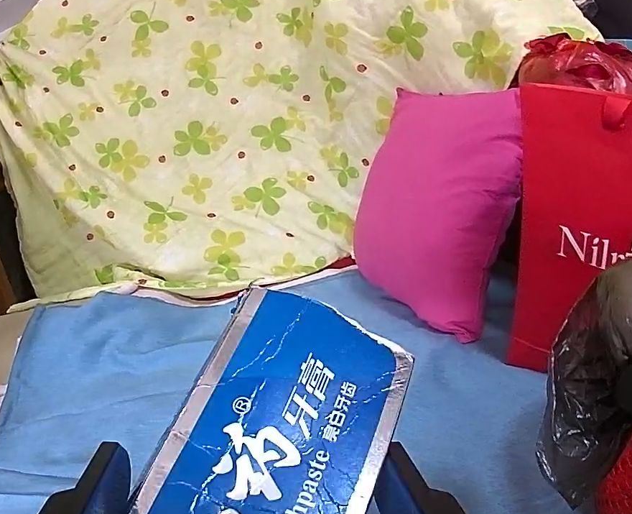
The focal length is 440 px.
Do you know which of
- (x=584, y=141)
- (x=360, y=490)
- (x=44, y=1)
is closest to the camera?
(x=360, y=490)

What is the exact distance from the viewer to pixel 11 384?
60.7cm

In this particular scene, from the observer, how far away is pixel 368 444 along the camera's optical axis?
101mm

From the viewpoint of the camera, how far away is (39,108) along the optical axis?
94.8 cm

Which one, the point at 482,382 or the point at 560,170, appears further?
the point at 482,382

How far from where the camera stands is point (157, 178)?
103.3 cm

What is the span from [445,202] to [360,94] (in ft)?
1.40

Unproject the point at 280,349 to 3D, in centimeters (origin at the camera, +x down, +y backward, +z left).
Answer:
(2.4, -11.5, 0.9)

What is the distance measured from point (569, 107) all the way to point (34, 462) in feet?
2.40

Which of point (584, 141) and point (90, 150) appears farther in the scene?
point (90, 150)

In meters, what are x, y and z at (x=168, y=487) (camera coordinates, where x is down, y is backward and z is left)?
(0.052, -0.086, 0.033)

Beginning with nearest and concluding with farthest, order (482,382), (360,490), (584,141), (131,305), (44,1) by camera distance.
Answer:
(360,490), (584,141), (482,382), (131,305), (44,1)

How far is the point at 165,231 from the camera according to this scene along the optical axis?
970 millimetres

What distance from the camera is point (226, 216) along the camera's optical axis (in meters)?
1.03

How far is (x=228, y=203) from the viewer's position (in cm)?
105.0

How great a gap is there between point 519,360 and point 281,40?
0.92m

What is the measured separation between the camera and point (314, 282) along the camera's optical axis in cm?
88.4

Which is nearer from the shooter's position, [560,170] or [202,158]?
[560,170]

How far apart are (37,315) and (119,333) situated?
20.0 cm

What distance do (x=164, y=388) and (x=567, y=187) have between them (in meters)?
0.57

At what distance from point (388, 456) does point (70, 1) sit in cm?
131.6

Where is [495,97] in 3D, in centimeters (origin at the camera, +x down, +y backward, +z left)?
(-23.4, -56.4, -26.2)

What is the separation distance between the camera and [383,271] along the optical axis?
71.0 cm
